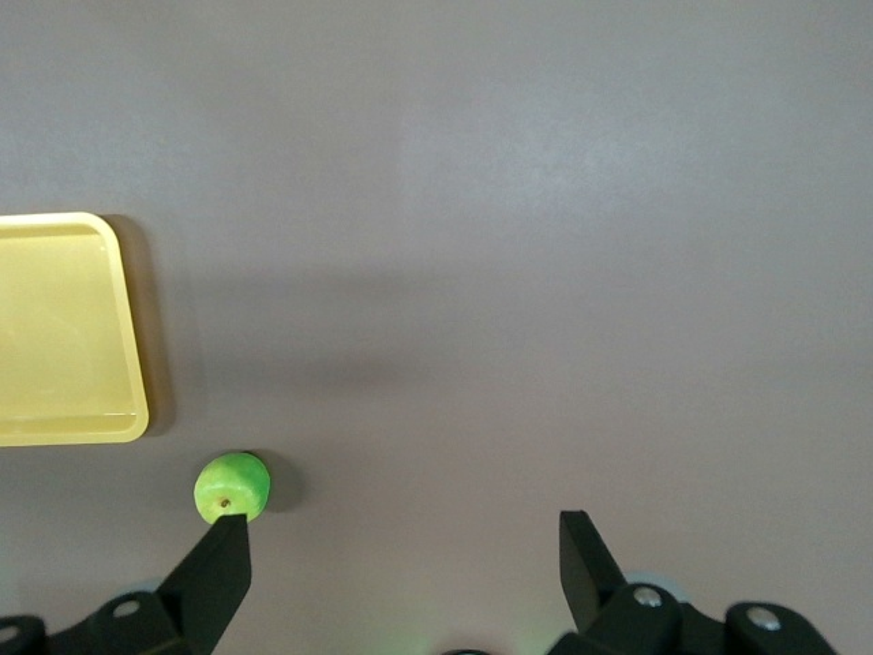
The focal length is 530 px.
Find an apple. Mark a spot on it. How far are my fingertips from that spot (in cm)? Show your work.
Where the fingertips would meet: at (404, 521), depth ≈ 16.4 cm
Apple: at (232, 486), depth ≈ 57.6 cm
Forward = object depth − fingertip depth = 57.6 − 16.4 = 41.2 cm
Right of the fingertips ≈ -21.6 cm
Down from the fingertips ≈ 11.2 cm
Distance = √(forward² + right² + down²) = √(41.2² + (-21.6)² + 11.2²) = 47.8 cm
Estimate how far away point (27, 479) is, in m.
0.662
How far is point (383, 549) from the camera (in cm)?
66.1
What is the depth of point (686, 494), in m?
0.626
